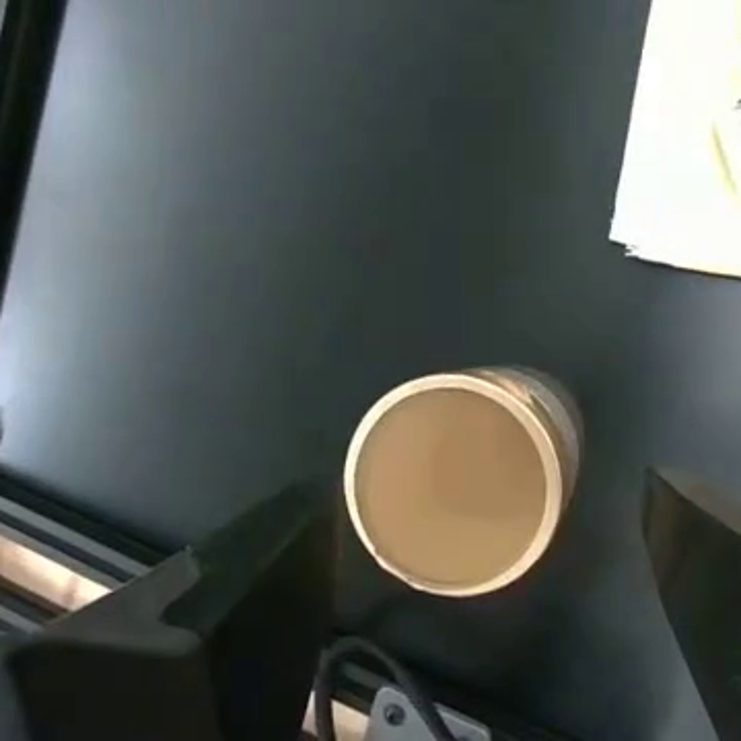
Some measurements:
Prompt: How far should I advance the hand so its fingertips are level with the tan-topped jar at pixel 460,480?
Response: 6.0cm.

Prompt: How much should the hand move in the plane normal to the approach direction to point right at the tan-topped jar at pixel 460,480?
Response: Left 0.4cm; down 3.1cm.

